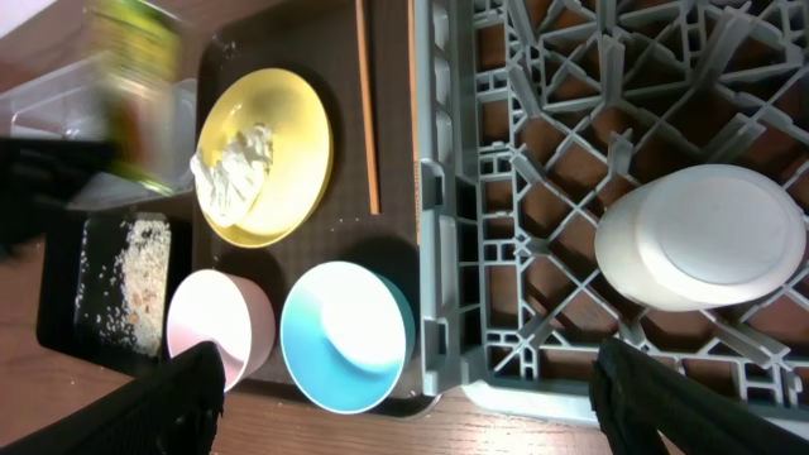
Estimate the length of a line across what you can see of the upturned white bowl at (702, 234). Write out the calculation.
True size ≈ 5.8 cm
Edges: (686, 169), (713, 307)
Apparent size = √((713 − 686)² + (307 − 169)²) = 141 px
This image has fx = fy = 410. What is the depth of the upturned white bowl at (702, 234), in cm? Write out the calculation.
Depth = focal length × true size ÷ apparent size = 410 × 5.8 ÷ 141 = 16.9 cm
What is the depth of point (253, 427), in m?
0.416
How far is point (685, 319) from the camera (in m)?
0.259
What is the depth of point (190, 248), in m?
0.478
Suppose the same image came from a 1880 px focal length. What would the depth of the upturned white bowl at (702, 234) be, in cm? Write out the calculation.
Depth = focal length × true size ÷ apparent size = 1880 × 5.8 ÷ 141 = 77.3 cm
